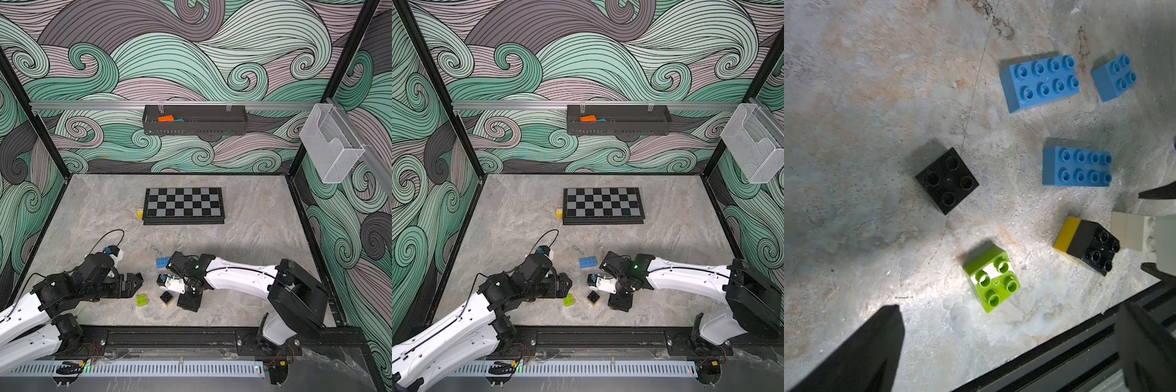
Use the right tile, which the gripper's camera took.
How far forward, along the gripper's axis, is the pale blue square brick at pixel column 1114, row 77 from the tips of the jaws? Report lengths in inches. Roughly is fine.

7 inches ahead.

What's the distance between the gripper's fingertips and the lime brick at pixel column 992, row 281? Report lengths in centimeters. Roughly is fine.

Looks like 9 centimeters.

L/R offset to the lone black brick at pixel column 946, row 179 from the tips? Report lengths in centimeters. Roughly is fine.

Roughly 4 centimeters to the left.

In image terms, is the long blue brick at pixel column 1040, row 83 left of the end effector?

No

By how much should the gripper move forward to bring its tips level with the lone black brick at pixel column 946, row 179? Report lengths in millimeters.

Close to 86 millimeters.

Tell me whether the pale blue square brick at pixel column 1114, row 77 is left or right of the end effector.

From what I can see, right.

